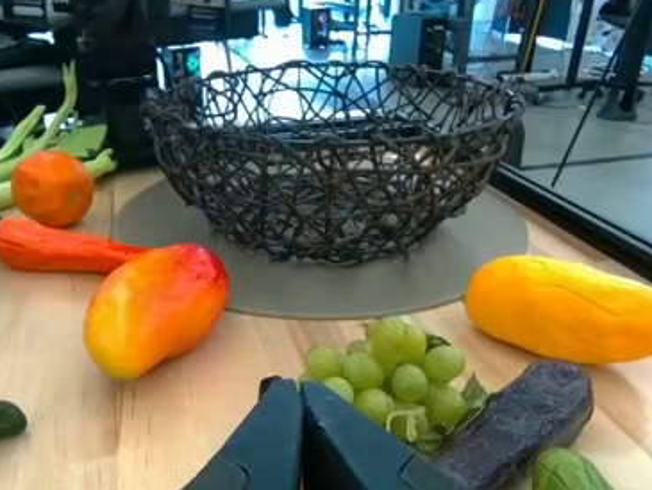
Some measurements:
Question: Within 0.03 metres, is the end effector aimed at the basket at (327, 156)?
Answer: No

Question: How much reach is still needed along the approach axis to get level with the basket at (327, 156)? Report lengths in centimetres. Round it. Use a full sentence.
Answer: Along the tool axis, the basket at (327, 156) sits beyond the tool tip by 30 centimetres.

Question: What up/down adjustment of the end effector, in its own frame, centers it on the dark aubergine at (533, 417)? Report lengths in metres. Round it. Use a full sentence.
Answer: The TCP, moving up or down in the tool frame to center on the dark aubergine at (533, 417), needs to go 0.09 metres down.

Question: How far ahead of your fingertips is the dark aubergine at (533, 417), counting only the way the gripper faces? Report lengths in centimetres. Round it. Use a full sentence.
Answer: The forward distance from the fingertips along the gripper's pointing direction to the dark aubergine at (533, 417) is 14 centimetres.

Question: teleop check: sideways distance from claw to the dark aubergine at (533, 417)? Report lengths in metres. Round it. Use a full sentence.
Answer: For the fingers to line up with the dark aubergine at (533, 417), the hand should shift 0.12 metres right.

